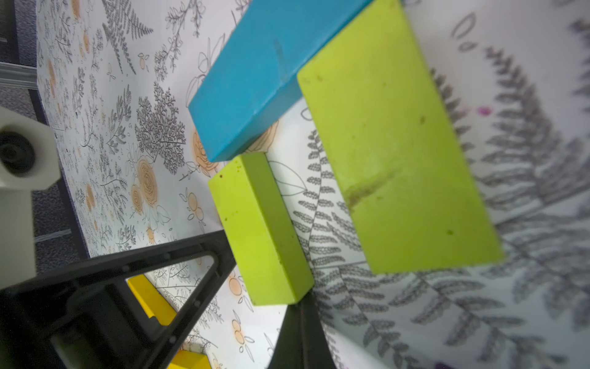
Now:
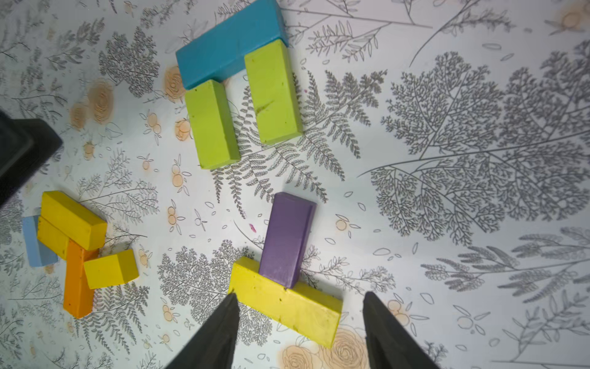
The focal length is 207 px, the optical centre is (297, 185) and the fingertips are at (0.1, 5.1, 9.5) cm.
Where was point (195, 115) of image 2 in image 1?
[229, 217]
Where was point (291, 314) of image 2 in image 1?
out of view
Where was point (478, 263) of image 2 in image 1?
out of view
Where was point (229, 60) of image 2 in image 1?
[268, 94]
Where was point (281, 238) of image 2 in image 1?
out of view
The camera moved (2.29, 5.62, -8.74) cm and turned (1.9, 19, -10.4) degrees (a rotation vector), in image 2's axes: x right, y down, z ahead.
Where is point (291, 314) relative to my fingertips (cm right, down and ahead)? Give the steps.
Same point in image 1: out of view, so can't triangulate
Estimated depth ≈ 15.4 cm
Right of the camera ≈ -0.4 cm
Down from the camera ≈ 8.9 cm
Offset = (right, down, depth) - fingertips = (-0.4, 8.9, 15.4) - (0.1, 5.1, 9.5) = (-0.5, 3.8, 5.9) cm
If I closed now, would that point be between the fingertips? no
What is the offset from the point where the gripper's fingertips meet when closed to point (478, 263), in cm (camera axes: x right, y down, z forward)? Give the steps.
Same point in image 1: out of view, so can't triangulate
Estimated depth ≈ 12.5 cm
Right of the camera ≈ 11.0 cm
Down from the camera ≈ 4.4 cm
Offset = (right, down, depth) - fingertips = (11.0, 4.4, 12.5) - (0.1, 5.1, 9.5) = (10.9, -0.7, 3.0) cm
If I closed now, would that point be between the fingertips? no
